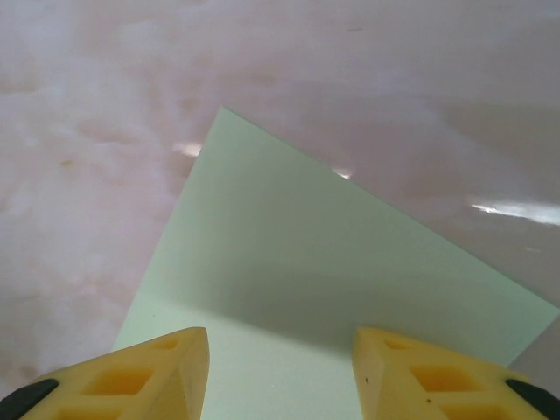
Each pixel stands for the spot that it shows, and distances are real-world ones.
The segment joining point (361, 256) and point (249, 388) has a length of 5.6 centimetres.
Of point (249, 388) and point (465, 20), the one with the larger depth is point (249, 388).
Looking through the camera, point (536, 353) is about 8.0 centimetres away.
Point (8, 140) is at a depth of 11.7 centimetres.
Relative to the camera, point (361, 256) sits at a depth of 8.8 centimetres.
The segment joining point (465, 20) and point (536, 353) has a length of 7.8 centimetres.
